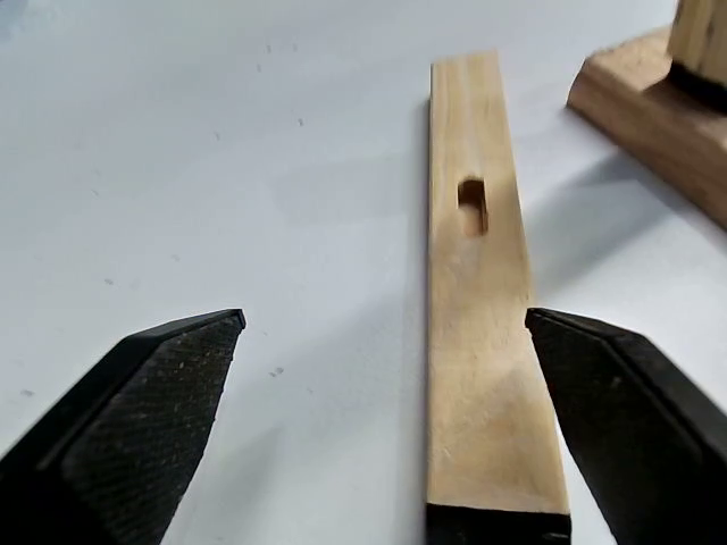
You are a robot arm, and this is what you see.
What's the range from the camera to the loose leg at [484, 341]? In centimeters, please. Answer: 11.6 centimeters or so.
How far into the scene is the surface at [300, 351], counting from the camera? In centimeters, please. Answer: Looks like 14.1 centimeters.
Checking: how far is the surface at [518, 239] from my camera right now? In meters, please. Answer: The depth is 0.134 meters.
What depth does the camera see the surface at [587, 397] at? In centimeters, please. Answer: That's 7.0 centimeters.
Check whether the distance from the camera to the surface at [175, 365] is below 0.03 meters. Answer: No.
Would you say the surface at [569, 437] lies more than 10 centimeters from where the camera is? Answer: No.
